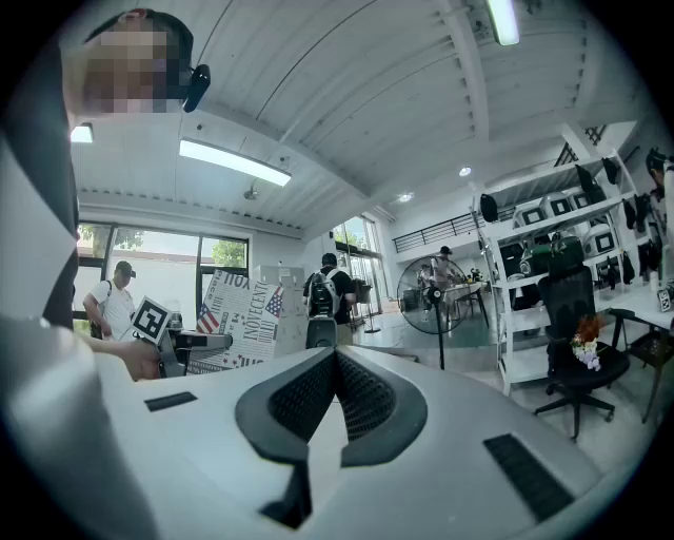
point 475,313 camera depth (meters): 2.87
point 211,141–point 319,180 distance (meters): 1.57
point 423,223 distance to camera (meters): 7.05
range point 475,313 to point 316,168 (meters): 4.27
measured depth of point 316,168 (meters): 1.80
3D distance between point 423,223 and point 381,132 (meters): 6.75
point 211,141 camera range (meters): 1.23
